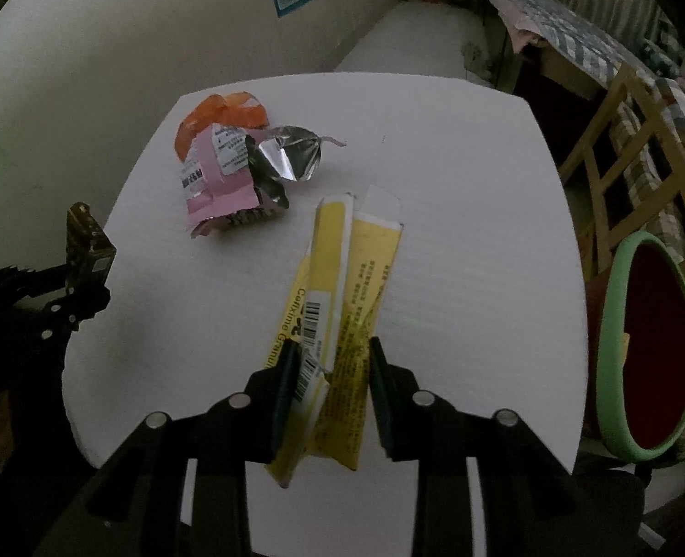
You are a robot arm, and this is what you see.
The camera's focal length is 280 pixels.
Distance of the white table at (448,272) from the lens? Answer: 21 cm
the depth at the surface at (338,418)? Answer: 10 cm
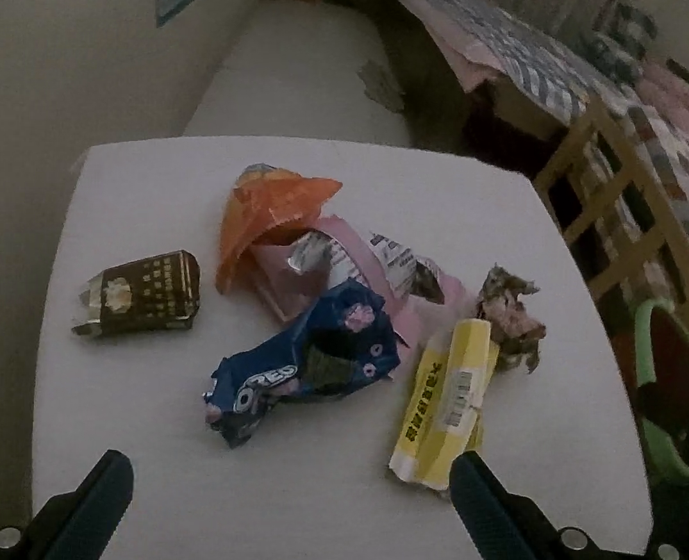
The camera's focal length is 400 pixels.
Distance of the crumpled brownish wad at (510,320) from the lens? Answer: 27 cm
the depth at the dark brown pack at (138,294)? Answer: 23 cm
